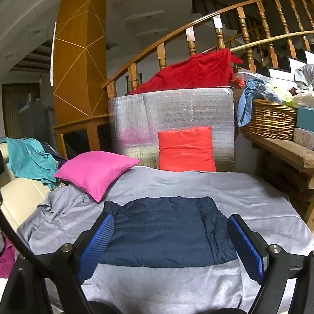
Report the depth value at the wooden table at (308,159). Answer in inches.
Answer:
I'd estimate 16.0 in.
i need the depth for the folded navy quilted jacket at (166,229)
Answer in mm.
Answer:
Somewhere near 463 mm.
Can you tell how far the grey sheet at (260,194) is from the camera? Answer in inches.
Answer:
Looks like 26.4 in.
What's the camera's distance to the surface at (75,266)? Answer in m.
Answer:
It's roughly 0.063 m from the lens.
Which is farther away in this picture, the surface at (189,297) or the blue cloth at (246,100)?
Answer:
The blue cloth at (246,100) sits farther back.
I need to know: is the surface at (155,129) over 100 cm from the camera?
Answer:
yes
